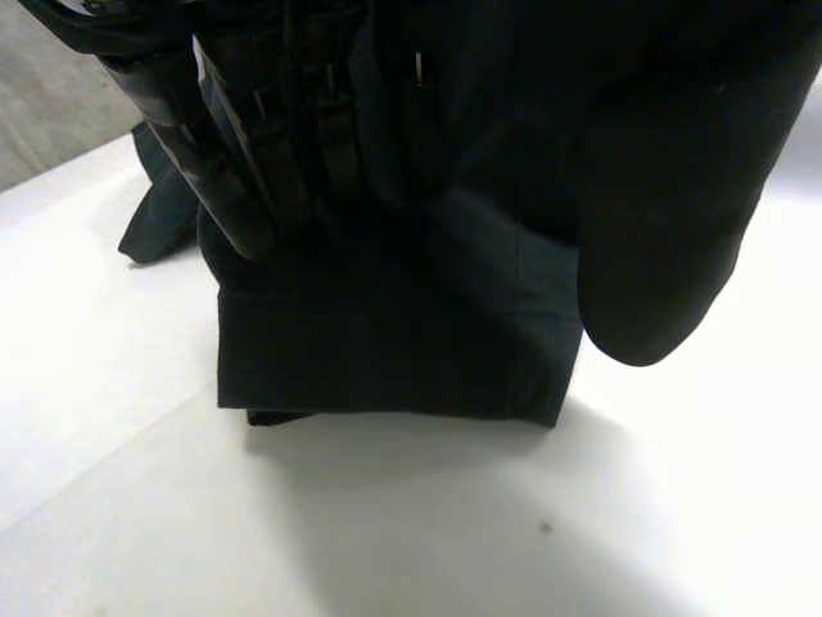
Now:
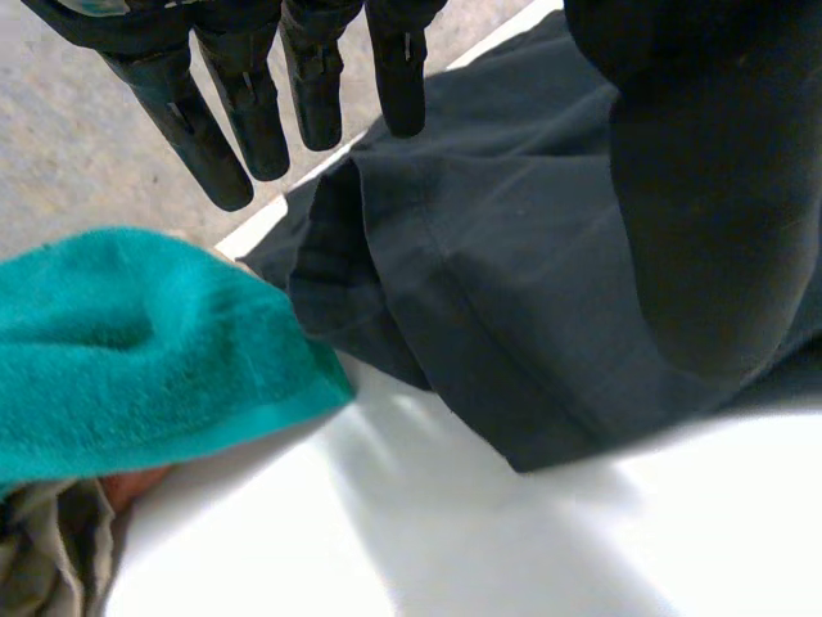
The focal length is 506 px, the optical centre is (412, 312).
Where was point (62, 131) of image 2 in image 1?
out of view
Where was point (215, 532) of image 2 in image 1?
out of view
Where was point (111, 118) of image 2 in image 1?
out of view
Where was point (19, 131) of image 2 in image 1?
out of view
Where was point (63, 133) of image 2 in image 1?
out of view
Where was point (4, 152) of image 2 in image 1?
out of view
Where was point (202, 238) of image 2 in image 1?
out of view
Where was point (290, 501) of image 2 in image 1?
out of view
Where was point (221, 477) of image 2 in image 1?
out of view
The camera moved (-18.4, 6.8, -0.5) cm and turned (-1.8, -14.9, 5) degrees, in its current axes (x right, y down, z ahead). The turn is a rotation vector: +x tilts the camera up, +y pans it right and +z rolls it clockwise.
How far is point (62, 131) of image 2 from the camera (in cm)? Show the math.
In image 1: out of view, so can't triangulate
Depth by eye ≈ 51.8 cm
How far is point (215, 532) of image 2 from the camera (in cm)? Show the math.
In image 1: out of view, so can't triangulate
Depth by eye ≈ 24.5 cm
